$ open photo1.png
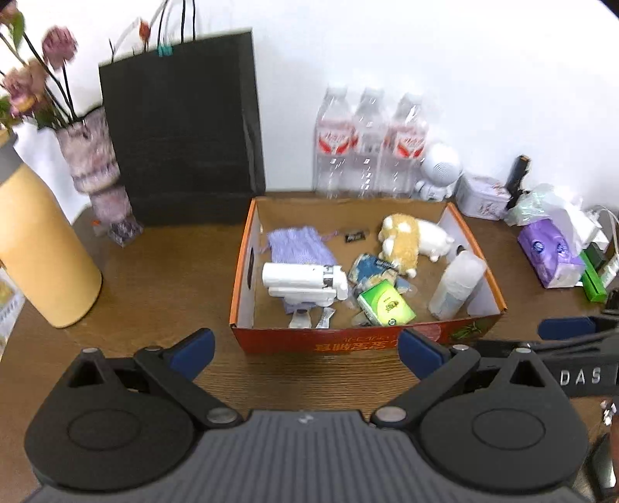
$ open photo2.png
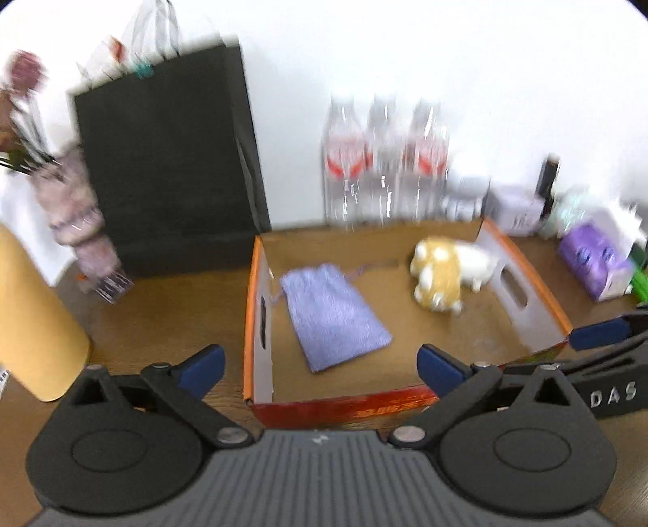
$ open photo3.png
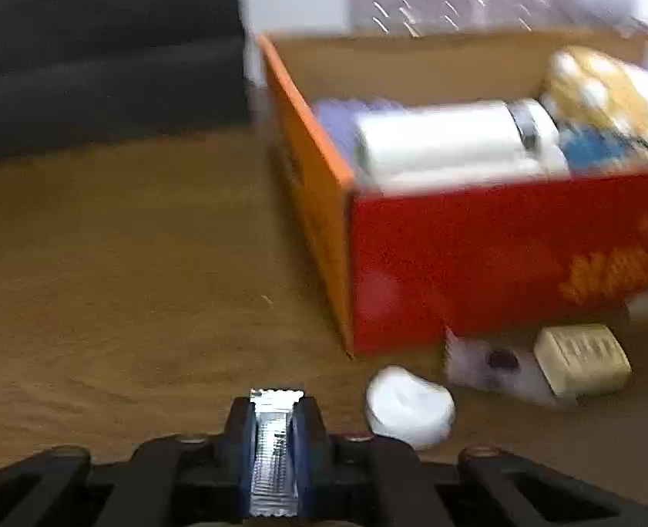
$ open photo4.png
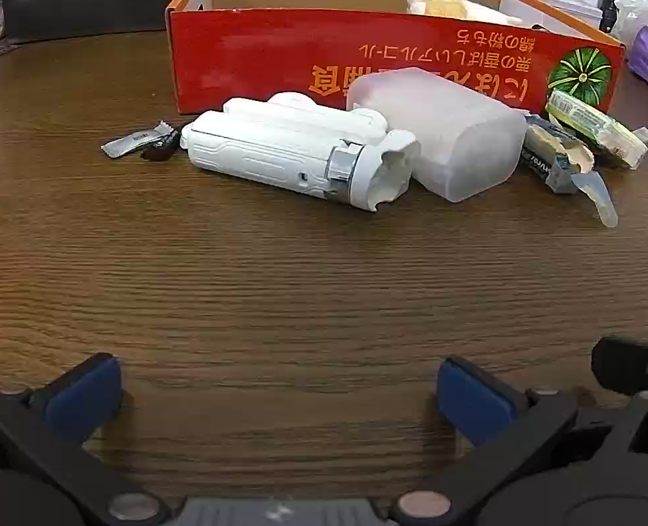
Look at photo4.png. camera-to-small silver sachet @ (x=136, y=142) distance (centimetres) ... 27
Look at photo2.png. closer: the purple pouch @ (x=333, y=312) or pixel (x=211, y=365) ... pixel (x=211, y=365)
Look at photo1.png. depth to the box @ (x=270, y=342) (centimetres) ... 31
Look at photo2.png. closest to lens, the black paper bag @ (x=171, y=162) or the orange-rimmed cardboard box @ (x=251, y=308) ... orange-rimmed cardboard box
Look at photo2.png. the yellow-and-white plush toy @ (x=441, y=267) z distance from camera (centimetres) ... 35
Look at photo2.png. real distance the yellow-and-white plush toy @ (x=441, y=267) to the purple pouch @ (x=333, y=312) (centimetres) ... 14
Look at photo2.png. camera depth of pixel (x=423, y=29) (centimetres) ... 33
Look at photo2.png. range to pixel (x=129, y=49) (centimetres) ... 27
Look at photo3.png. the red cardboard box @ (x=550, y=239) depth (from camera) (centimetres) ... 19
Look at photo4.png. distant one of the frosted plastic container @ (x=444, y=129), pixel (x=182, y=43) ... pixel (x=182, y=43)
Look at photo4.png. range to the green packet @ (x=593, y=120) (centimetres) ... 27
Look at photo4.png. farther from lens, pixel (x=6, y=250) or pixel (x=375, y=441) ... pixel (x=6, y=250)
